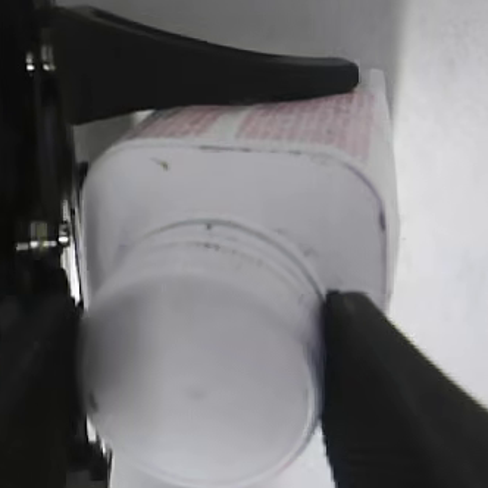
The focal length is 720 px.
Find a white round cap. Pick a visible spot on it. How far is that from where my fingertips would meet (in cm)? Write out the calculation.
Where the fingertips would meet: at (203, 348), depth ≈ 12.1 cm
White round cap: at (202, 371), depth ≈ 10.8 cm
Forward = object depth - fingertip depth = 10.8 - 12.1 = -1.3 cm
Right of the fingertips ≈ 0.0 cm
Down from the fingertips ≈ 0.1 cm
Distance = sqrt(forward^2 + right^2 + down^2) = sqrt((-1.3)^2 + 0.0^2 + 0.1^2) = 1.3 cm
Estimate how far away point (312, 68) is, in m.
0.168
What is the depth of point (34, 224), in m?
0.155
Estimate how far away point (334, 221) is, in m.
0.122
